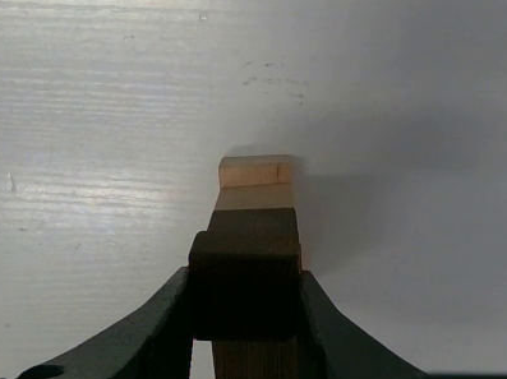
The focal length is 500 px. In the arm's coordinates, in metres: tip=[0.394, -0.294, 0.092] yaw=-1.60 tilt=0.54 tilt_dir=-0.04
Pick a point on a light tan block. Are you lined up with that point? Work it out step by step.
Light tan block: at (240, 171)
Going straight down, the gripper lands at: (246, 275)
Gap right in the image ≈ -0.005 m
Gap up in the image ≈ 0.015 m
Image right, in the arm's axes = (cos(yaw), sin(yaw)) = (cos(-1.60), sin(-1.60)) = (-0.029, -1.000)
Image up, in the arm's axes = (-sin(yaw), cos(yaw)) = (1.000, -0.029)
Move = gap right × image right + gap up × image up = -0.005 × (-0.029, -1.000) + 0.015 × (1.000, -0.029) = (0.015, 0.005) m
Goal = tip + move = (0.394, -0.294) + (0.015, 0.005) = (0.409, -0.289) m
Distance to move = √(0.015² + 0.005²) = 0.016 m
Lined up (within 0.02 m)? 0.016 < 0.02, so yes
